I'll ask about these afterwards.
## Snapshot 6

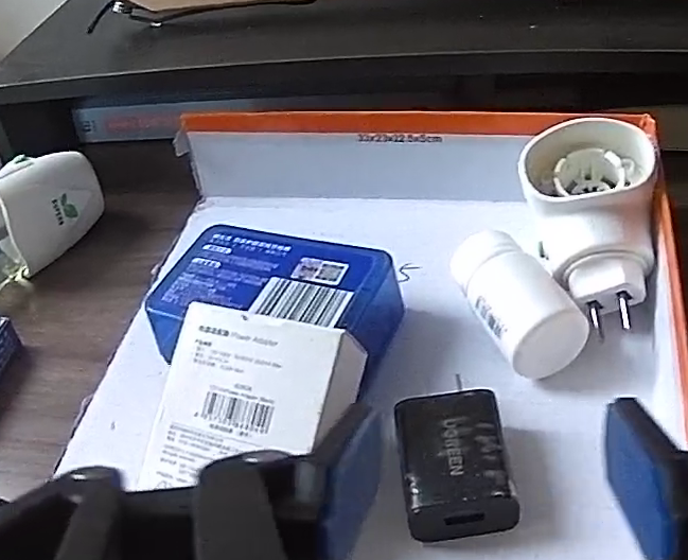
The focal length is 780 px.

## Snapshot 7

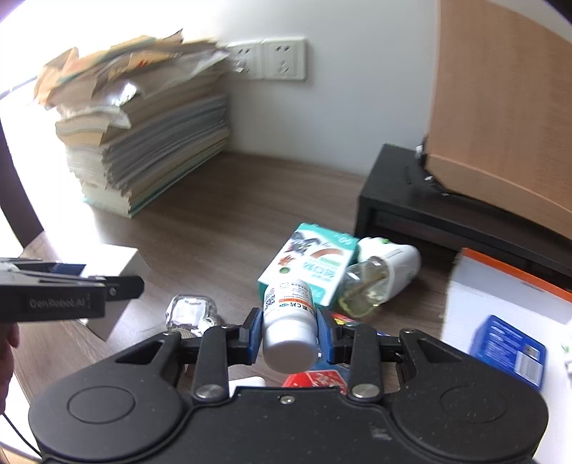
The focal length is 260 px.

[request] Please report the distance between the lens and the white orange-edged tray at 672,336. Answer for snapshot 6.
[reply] 0.241 metres
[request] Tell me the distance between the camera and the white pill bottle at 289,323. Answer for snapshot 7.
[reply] 0.118 metres
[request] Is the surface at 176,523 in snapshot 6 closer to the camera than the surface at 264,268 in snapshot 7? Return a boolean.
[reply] true
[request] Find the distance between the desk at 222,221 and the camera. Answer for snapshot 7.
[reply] 0.376 metres
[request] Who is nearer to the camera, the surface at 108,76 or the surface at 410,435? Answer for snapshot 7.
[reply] the surface at 410,435
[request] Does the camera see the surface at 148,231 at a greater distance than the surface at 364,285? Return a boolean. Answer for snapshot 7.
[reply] true
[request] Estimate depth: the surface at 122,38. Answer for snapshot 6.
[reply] 0.425 metres
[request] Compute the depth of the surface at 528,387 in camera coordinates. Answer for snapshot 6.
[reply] 0.292 metres
